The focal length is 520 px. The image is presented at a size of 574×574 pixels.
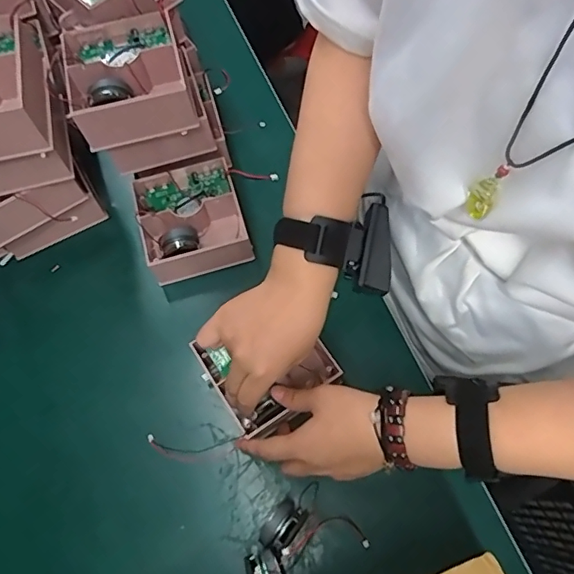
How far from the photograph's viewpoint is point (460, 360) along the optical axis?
0.45 metres

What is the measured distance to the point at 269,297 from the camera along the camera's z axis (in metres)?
0.39

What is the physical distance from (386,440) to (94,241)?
15.07 inches

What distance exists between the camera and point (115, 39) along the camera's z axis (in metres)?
0.48

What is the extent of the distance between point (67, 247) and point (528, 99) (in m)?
0.48

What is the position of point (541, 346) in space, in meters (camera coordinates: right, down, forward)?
(0.192, 0.045, 0.386)

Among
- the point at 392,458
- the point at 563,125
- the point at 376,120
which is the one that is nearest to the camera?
the point at 563,125

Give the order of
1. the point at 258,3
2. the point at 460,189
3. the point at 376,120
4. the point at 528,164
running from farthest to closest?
the point at 258,3, the point at 376,120, the point at 460,189, the point at 528,164

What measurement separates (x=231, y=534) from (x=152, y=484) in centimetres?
8.2

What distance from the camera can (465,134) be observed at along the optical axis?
10.66 inches

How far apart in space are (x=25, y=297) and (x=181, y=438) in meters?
0.23

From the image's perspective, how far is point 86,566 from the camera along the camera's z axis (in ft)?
1.46

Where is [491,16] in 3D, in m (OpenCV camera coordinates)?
(0.091, -0.120, 0.224)

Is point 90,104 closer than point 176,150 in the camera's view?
Yes

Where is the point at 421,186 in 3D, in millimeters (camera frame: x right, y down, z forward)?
(83, -62, 314)

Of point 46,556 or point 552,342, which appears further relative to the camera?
point 46,556

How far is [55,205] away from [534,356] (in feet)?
1.46

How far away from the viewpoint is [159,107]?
450mm

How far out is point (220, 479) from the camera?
46.7cm

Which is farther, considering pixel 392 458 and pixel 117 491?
pixel 117 491

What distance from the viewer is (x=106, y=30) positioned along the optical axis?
1.548ft

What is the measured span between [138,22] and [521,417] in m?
0.46

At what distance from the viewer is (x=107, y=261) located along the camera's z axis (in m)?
0.58
